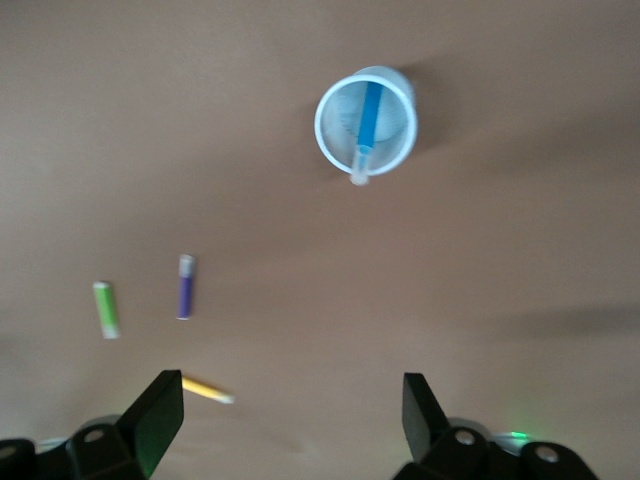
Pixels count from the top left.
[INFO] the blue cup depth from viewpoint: 0.408 m
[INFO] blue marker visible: YES
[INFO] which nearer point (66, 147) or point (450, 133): point (450, 133)
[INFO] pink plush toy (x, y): not in the image
